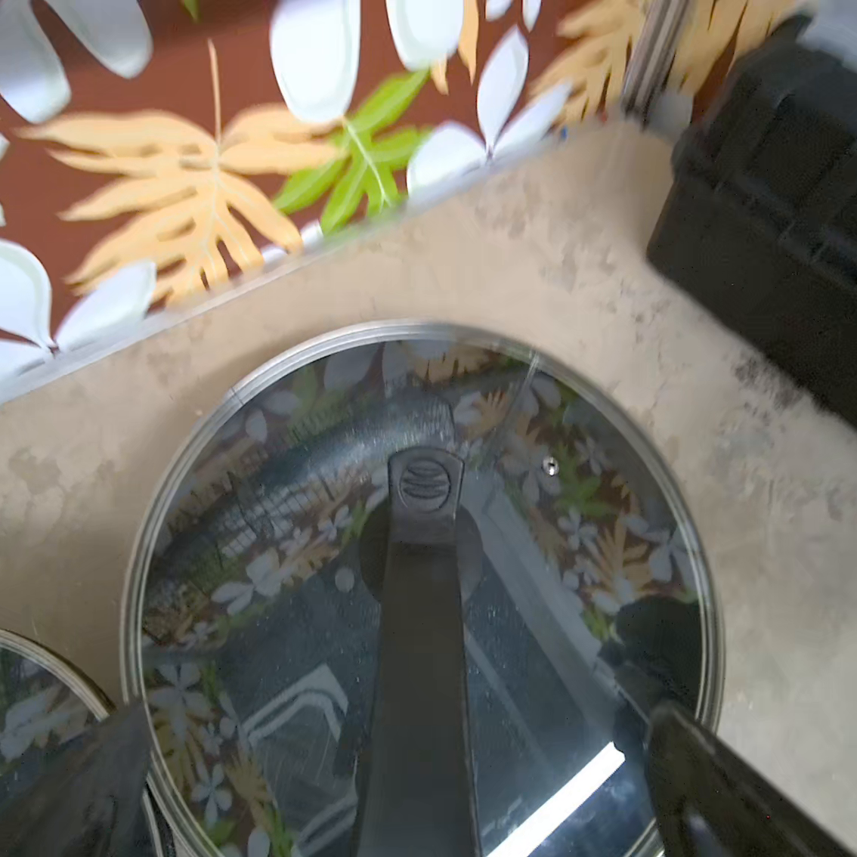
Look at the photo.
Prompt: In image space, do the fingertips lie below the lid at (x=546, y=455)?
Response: Yes.

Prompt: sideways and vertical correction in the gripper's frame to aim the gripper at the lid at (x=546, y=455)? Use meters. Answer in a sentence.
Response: Aligning the claw with the lid at (x=546, y=455) in the gripper's frame takes 0.09 m right and 0.06 m down.

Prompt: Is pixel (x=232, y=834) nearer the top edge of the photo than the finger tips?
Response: No.

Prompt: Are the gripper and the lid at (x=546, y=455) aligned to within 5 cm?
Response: No

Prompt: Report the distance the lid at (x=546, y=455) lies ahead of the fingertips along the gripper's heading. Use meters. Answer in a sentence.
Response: Depth-wise, along the approach, the lid at (x=546, y=455) lies in front of the fingers by 0.23 m.

